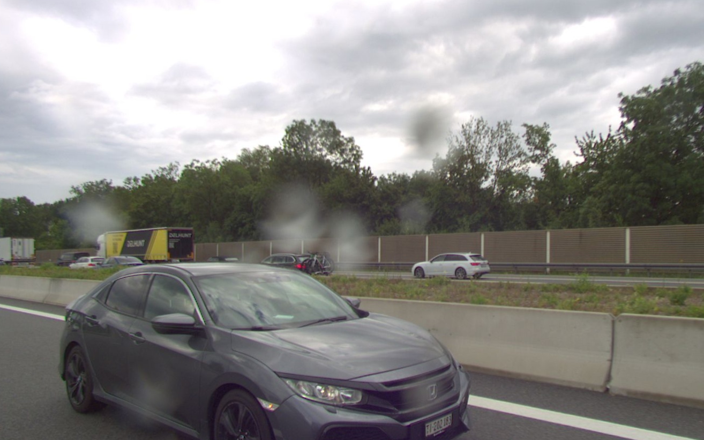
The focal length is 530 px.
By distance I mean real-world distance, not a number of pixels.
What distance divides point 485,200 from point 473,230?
2905 millimetres

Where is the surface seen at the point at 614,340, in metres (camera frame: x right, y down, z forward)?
(2.77, 1.23, 5.42)

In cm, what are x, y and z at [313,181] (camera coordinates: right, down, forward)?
(-412, -404, 5898)

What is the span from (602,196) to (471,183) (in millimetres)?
10022

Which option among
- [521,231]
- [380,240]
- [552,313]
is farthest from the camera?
[380,240]

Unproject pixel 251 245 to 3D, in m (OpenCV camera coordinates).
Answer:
(-10.66, 2.62, 57.60)

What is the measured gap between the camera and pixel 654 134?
32.7 meters

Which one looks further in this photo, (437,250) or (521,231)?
(437,250)

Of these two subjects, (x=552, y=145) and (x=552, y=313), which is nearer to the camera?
(x=552, y=313)

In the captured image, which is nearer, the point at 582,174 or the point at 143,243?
the point at 582,174

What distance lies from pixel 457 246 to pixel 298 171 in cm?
2186

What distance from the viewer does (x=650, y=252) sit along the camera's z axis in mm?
29725

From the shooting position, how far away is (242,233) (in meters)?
62.3

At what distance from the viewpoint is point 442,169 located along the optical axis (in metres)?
47.2

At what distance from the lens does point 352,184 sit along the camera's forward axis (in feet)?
173

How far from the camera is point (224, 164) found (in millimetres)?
72979

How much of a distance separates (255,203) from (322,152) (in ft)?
31.9

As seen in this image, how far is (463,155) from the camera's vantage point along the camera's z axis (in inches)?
1913

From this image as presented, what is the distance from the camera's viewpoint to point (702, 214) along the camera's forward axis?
31.3m

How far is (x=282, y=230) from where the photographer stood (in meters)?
63.7

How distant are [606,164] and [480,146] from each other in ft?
33.4

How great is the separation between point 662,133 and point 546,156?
29.0 ft

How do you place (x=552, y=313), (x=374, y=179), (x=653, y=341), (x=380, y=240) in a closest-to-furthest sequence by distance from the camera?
(x=653, y=341), (x=552, y=313), (x=380, y=240), (x=374, y=179)
